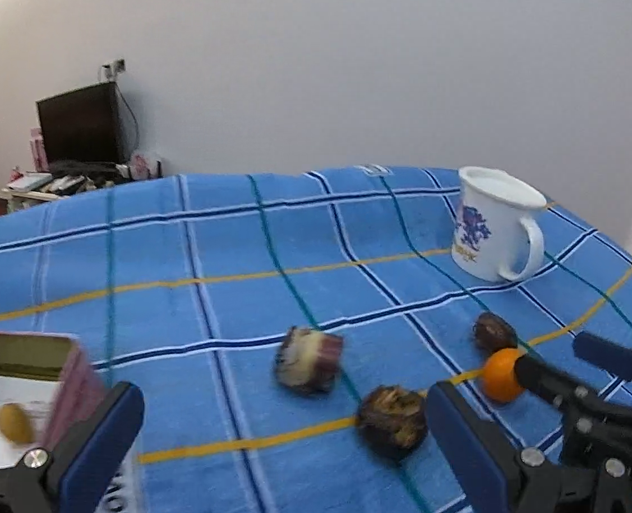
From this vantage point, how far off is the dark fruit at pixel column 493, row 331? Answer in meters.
0.225 m

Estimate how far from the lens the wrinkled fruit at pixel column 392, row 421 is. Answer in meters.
0.160 m

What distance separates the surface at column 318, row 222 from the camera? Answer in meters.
0.352 m

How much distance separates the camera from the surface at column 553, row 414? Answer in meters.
0.180 m

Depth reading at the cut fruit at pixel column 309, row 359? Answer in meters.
0.188 m

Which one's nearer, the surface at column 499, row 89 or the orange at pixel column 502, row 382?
the orange at pixel column 502, row 382

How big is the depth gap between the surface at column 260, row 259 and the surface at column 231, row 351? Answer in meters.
0.099 m

